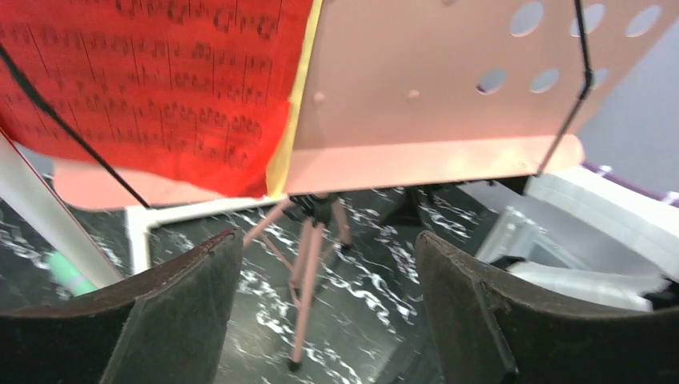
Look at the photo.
(1) How much left-right adjustment before the fingers are lined up with the tripod at [321, 207], in centimetres? Just the number. Use signs: + is right.
Solution: -1
(2) Which way is the white pipe at [26, 194] from the fingertips, left or right, and how far, in centimetres? Just the number. Count right as positive.
Solution: -21
(3) By how much should the gripper move forward to bring its tips level with the tripod at [321, 207], in centimetres? Just the number.
Solution: 15
(4) Question for the scene: gripper goes 6cm ahead in its facing direction — is the red sheet at [163, 74] still beyond it? (yes/no)
Solution: yes
(5) How far do the fingertips need to slide left or right to match up with the red sheet at [163, 74], in centimetres? Just the number. Use signs: + is right.
Solution: -9
